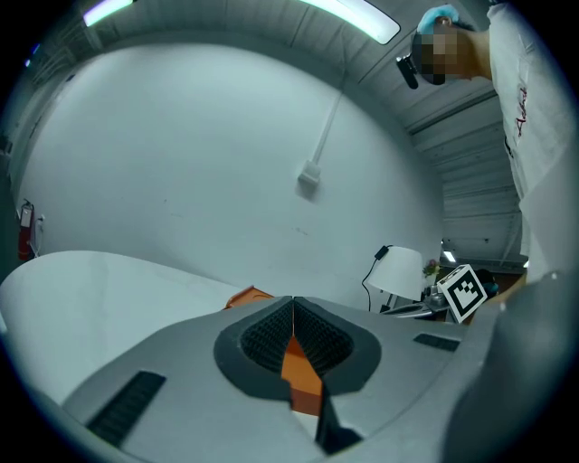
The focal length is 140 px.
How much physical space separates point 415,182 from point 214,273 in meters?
1.717

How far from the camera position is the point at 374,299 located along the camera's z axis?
0.771 metres

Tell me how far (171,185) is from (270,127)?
516 millimetres

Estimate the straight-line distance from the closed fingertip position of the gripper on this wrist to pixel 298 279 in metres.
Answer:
0.513

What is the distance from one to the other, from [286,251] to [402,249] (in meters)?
0.456

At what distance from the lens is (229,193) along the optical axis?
51.0cm

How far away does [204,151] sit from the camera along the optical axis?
18.71 inches

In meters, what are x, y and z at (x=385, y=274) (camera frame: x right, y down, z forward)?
(0.334, 0.160, 0.418)

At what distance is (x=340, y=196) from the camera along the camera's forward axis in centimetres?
68.3

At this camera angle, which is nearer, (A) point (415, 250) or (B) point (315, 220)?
(B) point (315, 220)

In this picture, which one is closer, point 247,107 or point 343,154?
point 247,107

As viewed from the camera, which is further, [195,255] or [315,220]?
[315,220]

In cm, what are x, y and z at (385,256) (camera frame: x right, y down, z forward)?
(36.3, 10.3, 46.3)

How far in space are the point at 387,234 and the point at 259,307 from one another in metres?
0.987

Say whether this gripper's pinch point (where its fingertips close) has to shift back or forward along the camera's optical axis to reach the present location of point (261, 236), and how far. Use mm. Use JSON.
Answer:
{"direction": "forward", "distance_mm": 438}

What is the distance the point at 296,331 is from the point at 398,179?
4.138 feet

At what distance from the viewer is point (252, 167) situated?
542 millimetres

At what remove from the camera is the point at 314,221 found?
628 mm

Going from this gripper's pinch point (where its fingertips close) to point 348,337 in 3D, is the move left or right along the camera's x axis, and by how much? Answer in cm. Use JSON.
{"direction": "right", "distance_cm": 2.0}

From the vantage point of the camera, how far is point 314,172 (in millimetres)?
584

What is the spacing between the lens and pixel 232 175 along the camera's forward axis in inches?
20.26

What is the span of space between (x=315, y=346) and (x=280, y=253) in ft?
1.640

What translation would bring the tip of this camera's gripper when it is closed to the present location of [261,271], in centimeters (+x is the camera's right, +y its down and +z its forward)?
(-13.1, 12.0, 43.3)

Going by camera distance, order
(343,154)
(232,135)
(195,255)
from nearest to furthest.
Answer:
(195,255)
(232,135)
(343,154)

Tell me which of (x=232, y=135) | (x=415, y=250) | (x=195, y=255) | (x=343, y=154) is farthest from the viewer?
(x=415, y=250)

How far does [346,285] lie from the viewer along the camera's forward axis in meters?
0.684

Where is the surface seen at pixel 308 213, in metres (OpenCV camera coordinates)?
(0.079, -0.073, 0.619)
